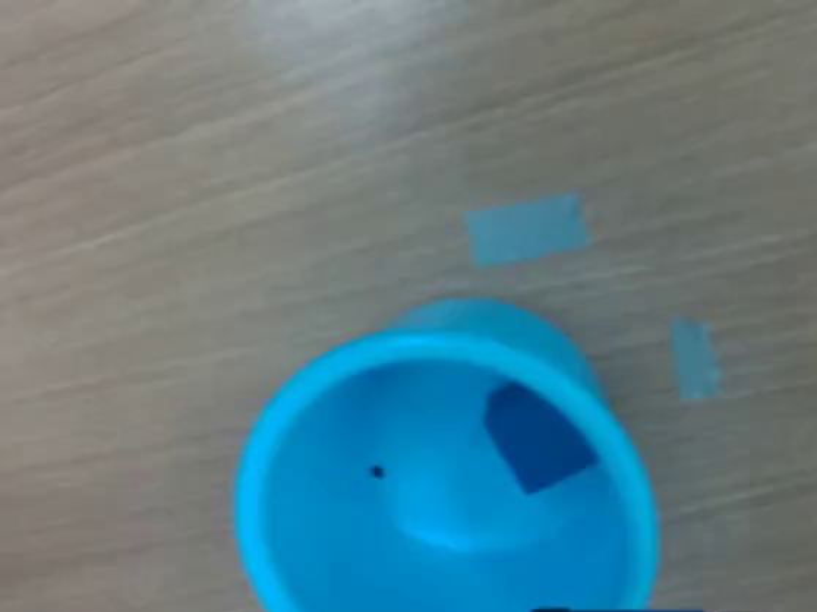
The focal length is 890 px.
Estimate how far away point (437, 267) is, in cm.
26.8
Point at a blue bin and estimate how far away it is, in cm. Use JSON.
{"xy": [401, 555], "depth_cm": 27.2}
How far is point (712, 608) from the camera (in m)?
0.289
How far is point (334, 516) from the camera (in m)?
0.254
